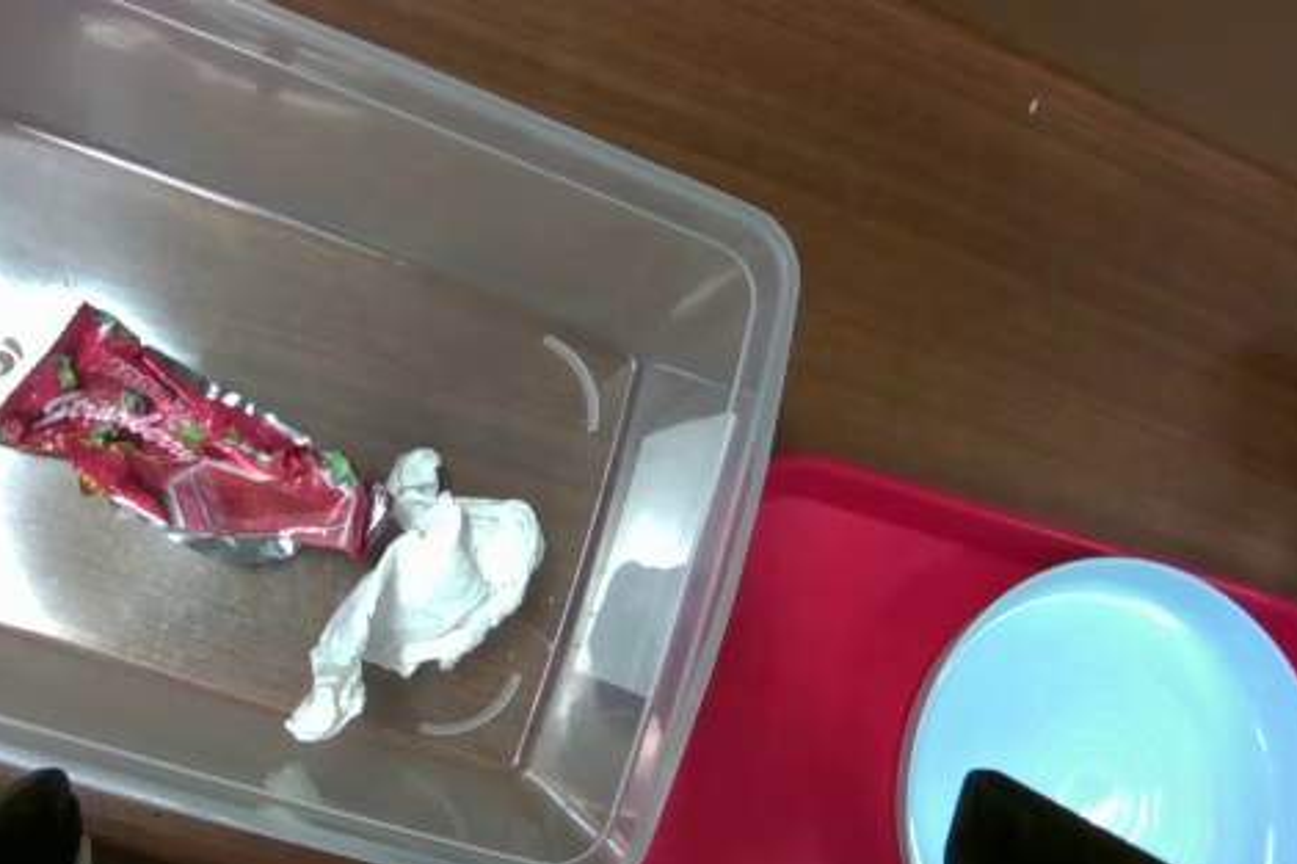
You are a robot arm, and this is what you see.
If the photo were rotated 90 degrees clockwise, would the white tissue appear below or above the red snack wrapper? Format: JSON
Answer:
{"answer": "below"}
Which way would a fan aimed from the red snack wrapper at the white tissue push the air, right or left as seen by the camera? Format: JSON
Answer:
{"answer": "right"}
